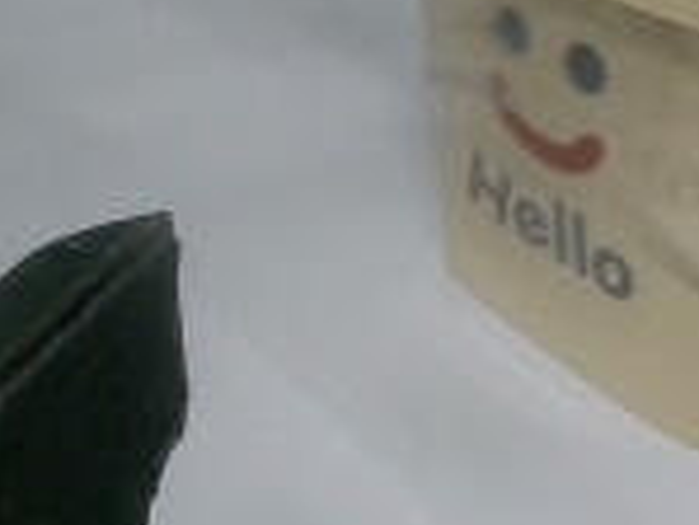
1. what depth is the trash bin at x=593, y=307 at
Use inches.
11.6 in
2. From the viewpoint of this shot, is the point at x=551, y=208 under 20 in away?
yes
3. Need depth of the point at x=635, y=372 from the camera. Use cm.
29.0 cm
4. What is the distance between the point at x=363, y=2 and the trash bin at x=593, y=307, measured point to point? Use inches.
12.4 in
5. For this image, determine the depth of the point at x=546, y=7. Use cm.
25.7 cm
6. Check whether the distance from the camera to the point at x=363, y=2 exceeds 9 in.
yes
